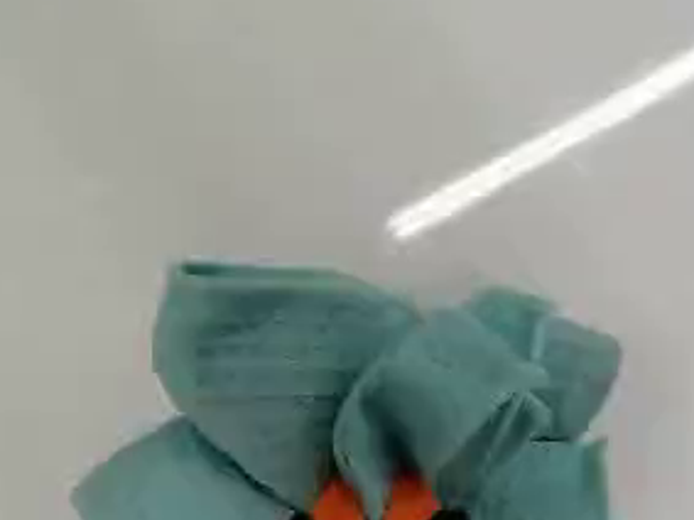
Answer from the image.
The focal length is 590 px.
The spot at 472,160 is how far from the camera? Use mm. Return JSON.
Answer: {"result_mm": 265}
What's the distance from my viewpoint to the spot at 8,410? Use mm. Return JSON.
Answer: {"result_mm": 227}
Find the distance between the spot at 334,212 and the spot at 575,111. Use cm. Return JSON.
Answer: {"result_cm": 11.4}
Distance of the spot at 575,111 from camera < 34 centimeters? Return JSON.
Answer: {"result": true}
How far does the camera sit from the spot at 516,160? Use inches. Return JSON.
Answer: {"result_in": 10.4}
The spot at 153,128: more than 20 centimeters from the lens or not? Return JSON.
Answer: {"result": true}
